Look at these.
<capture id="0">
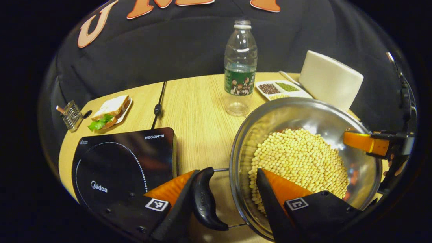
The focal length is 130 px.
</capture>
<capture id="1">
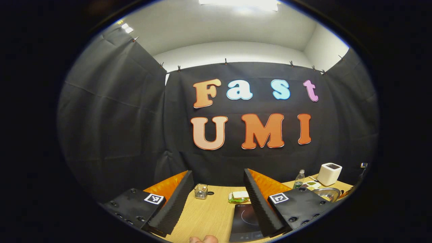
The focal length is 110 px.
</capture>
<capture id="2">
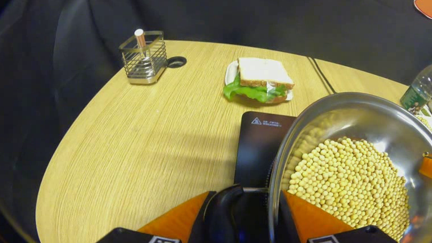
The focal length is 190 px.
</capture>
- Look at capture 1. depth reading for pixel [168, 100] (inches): 38.0
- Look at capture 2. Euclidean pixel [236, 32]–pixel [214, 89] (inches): 11.1
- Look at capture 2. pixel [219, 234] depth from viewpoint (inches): 3.4
